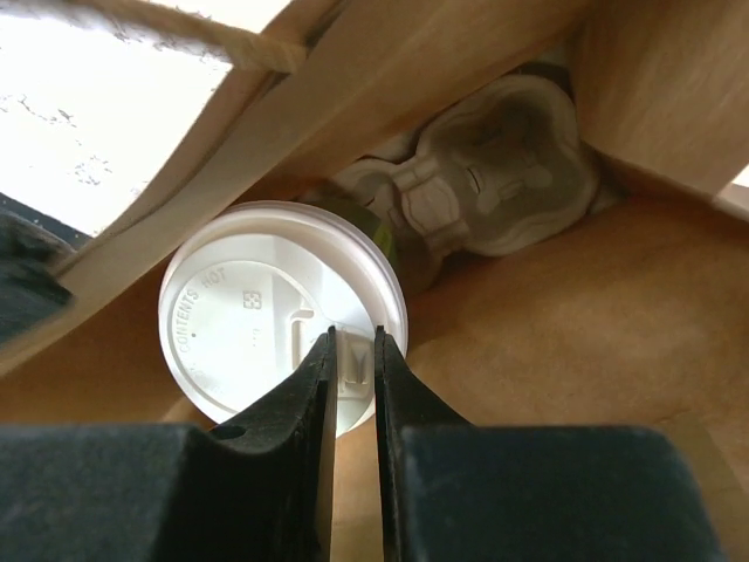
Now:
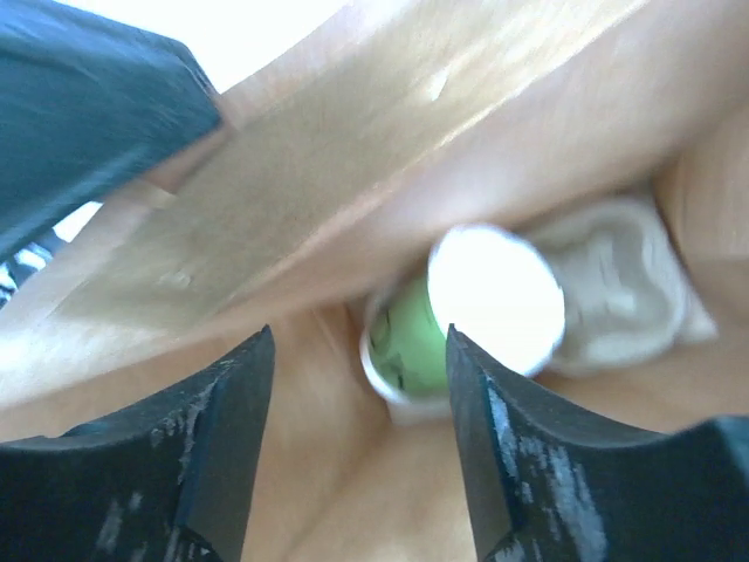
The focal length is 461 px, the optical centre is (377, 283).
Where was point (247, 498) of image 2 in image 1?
on the gripper
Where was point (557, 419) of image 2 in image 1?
on the gripper
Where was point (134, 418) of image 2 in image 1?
on the gripper
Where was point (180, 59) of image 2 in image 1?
moved
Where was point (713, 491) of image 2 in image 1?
on the gripper
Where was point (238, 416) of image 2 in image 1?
on the gripper
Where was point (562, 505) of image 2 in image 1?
on the gripper
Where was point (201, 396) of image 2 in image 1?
on the gripper
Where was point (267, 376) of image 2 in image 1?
on the gripper
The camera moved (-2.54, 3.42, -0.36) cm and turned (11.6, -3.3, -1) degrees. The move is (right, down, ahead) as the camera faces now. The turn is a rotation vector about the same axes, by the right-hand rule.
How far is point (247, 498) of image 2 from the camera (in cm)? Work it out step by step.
Match in image 1: it moves with the camera, so can't triangulate
Depth ≈ 11.4 cm
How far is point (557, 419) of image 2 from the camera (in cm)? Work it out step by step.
Match in image 1: it moves with the camera, so can't triangulate
Depth ≈ 7.8 cm
